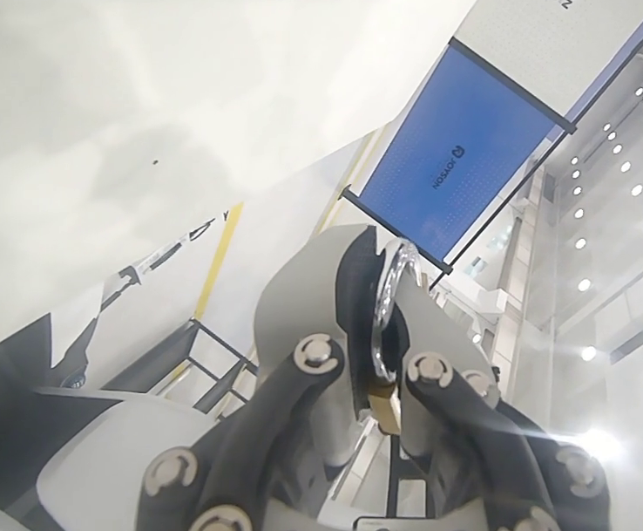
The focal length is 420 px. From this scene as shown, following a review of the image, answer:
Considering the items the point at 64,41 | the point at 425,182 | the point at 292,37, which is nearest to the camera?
the point at 64,41

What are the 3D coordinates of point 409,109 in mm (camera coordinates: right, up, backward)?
(656, 1178, -3081)

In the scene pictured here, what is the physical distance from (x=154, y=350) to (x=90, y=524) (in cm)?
235.4

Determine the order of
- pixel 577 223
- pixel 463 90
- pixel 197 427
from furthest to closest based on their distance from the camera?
pixel 577 223, pixel 463 90, pixel 197 427

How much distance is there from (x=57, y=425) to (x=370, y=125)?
2.068 feet

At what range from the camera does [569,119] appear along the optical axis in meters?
2.541

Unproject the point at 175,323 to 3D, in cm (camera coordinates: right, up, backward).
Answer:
(-87.7, -34.9, -266.2)

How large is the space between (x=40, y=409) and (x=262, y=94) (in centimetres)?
67.3

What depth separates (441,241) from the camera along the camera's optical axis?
3411 mm

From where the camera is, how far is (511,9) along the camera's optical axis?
2.444m

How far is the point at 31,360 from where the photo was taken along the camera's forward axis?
76.9cm

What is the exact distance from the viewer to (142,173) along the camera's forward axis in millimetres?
232

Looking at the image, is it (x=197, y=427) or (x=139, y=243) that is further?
(x=197, y=427)

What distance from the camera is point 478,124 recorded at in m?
2.846

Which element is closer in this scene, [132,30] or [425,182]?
[132,30]

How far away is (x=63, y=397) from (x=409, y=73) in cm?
73.5

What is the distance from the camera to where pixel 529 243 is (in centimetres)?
747.8

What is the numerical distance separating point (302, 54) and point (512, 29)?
2.883 metres

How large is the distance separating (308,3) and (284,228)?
2.957 metres

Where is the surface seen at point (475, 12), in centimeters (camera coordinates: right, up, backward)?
(98.9, 165.2, -256.8)

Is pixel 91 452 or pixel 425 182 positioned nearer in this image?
pixel 91 452

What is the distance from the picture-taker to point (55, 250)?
8.63 inches

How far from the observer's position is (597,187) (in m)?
6.938
